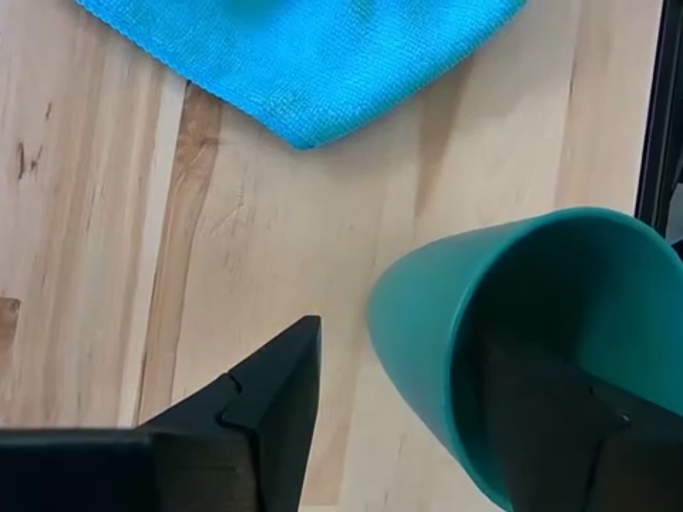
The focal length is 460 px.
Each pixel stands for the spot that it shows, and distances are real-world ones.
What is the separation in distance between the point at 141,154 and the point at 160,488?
0.173 metres

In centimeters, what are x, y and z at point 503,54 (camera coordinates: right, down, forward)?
(8.0, -9.9, 22.3)

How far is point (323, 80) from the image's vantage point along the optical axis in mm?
185

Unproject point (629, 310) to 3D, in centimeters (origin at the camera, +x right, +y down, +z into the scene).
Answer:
(8.1, 1.5, 12.5)

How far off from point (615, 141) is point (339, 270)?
16.7cm

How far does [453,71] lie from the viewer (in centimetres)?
21.7

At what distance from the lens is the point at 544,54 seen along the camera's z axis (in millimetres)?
230

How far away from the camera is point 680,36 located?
24.5cm

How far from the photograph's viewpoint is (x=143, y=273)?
0.611 feet

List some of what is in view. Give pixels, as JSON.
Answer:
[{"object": "small green cup", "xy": [537, 334]}]

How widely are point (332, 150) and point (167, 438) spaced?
0.178 metres

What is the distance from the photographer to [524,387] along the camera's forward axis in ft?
0.253

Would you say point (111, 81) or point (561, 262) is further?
point (111, 81)

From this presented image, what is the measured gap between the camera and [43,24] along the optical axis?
17.6cm

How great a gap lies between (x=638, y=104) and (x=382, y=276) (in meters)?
0.177

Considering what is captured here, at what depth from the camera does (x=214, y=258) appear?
193 mm

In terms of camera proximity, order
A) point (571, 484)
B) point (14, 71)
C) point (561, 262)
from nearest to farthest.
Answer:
point (571, 484) < point (561, 262) < point (14, 71)

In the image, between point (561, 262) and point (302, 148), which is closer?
point (561, 262)
